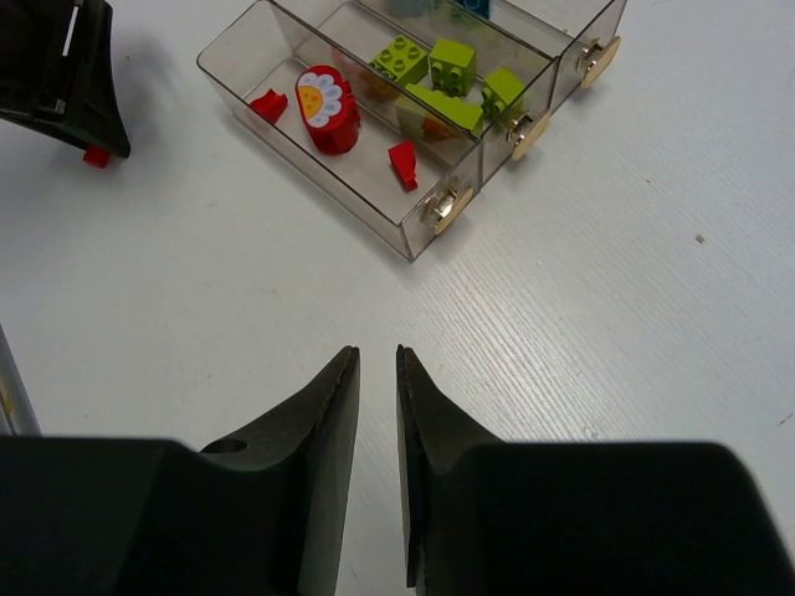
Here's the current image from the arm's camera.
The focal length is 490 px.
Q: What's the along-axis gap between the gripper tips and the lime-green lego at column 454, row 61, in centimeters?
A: 29.7 cm
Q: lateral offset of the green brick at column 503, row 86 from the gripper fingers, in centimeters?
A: 8.2 cm to the right
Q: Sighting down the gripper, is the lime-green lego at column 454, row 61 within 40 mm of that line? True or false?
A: False
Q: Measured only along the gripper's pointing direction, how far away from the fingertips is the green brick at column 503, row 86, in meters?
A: 0.269 m
